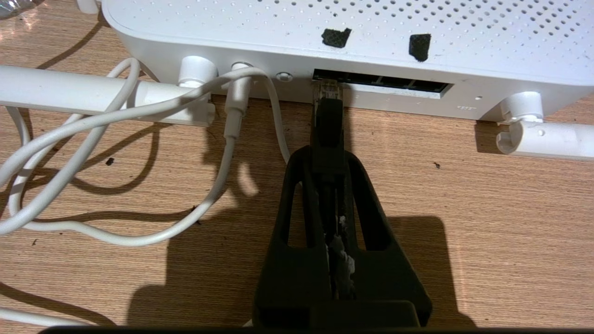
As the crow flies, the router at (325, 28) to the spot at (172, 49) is 55 mm.
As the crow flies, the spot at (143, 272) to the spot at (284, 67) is 94 mm.
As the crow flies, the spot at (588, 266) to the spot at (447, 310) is 69 mm.
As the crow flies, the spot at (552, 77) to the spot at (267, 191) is 115 mm.
